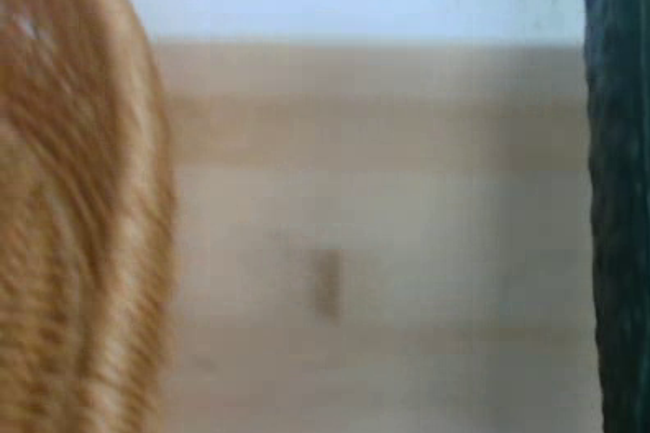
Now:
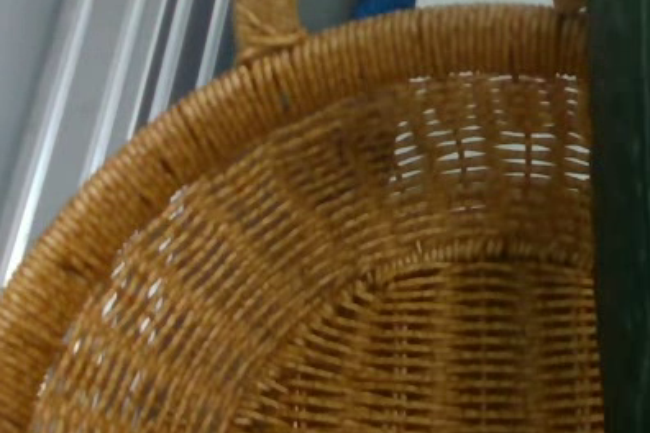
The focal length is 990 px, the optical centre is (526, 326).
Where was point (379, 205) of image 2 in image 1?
out of view
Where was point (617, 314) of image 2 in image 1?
moved
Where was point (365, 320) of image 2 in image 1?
out of view
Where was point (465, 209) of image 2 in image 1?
out of view
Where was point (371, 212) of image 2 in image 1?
out of view
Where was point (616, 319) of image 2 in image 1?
moved
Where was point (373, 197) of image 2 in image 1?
out of view
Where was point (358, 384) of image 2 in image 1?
out of view
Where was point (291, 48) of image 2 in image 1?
out of view
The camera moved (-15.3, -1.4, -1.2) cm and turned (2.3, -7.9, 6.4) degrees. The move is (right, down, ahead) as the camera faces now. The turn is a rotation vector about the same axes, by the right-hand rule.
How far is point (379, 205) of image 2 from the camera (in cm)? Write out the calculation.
Same point in image 1: out of view, so can't triangulate
Depth by eye ≈ 31.9 cm
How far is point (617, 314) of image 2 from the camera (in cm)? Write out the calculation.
Same point in image 1: it moved, so can't triangulate
Depth by eye ≈ 15.7 cm
